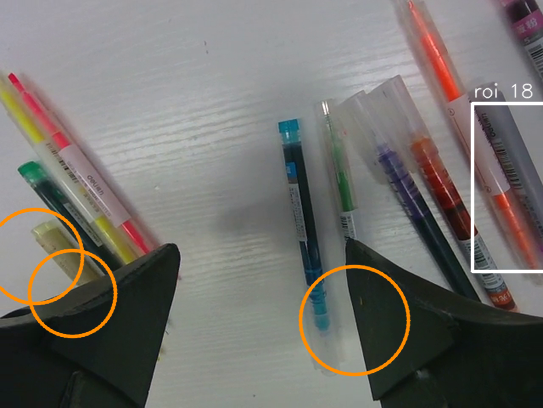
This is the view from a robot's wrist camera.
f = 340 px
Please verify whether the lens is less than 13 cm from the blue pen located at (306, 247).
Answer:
No
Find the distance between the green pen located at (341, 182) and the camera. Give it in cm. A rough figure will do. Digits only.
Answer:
16
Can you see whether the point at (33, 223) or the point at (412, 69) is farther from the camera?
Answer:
point at (33, 223)
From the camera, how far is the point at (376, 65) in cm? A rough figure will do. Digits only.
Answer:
15
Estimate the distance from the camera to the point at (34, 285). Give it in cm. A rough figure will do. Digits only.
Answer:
20
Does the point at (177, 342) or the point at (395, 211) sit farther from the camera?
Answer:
point at (177, 342)
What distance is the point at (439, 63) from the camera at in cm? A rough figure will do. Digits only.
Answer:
14
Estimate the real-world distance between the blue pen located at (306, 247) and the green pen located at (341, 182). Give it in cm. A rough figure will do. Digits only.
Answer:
4
